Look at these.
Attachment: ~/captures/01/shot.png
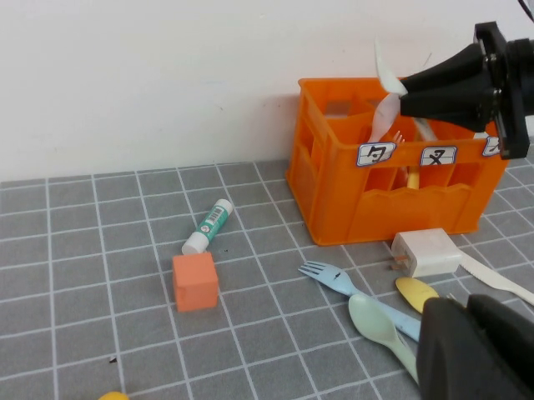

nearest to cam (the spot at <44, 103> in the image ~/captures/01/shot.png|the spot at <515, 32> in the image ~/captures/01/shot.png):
The spot at <44, 103> in the image ~/captures/01/shot.png
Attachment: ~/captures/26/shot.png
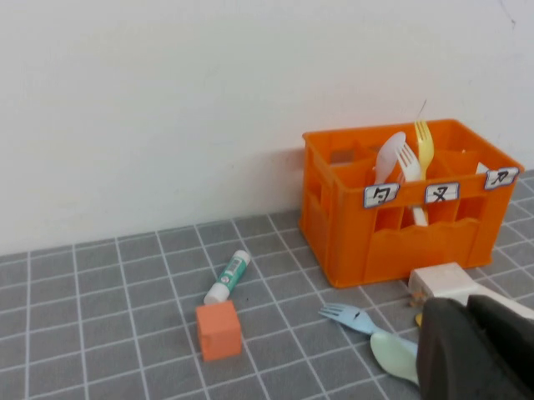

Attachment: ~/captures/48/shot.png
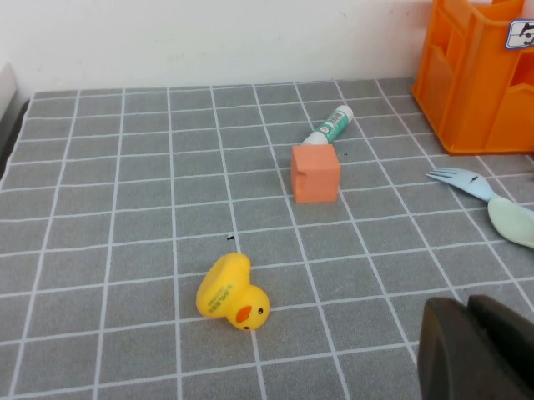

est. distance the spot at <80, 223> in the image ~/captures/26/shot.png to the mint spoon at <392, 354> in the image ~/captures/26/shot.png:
0.401 m
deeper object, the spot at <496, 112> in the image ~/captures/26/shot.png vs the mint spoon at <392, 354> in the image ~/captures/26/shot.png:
The spot at <496, 112> in the image ~/captures/26/shot.png
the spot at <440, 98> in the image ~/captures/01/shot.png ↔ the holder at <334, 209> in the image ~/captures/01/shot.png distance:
0.149 m
